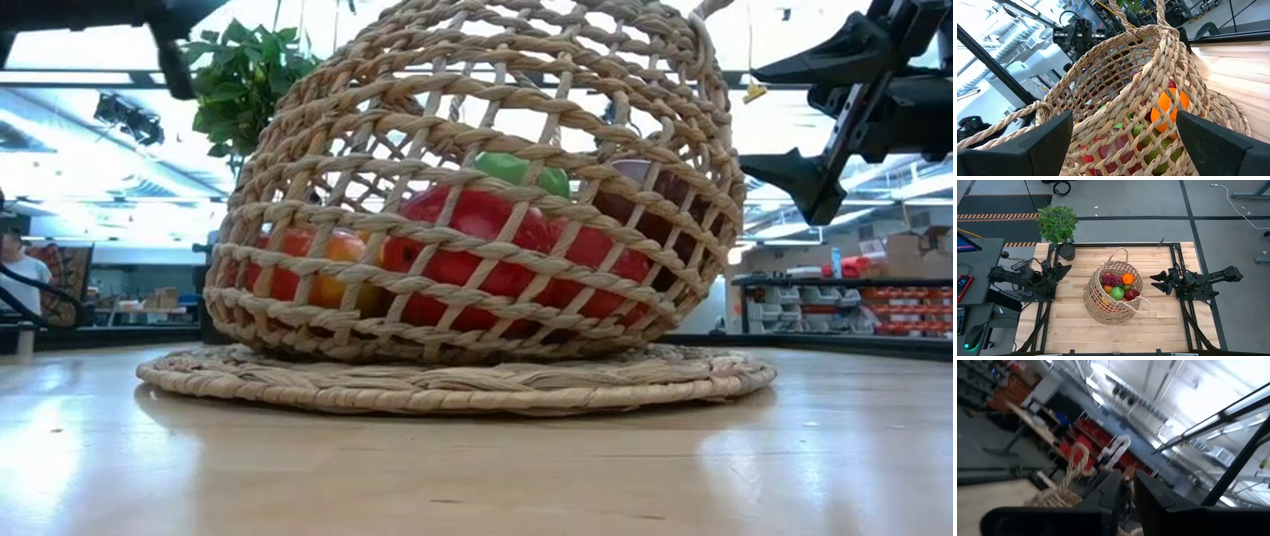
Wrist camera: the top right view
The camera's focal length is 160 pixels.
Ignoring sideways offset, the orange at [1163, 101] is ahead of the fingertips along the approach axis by 7.2 centimeters.
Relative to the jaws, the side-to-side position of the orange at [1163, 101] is 5.1 centimeters right.
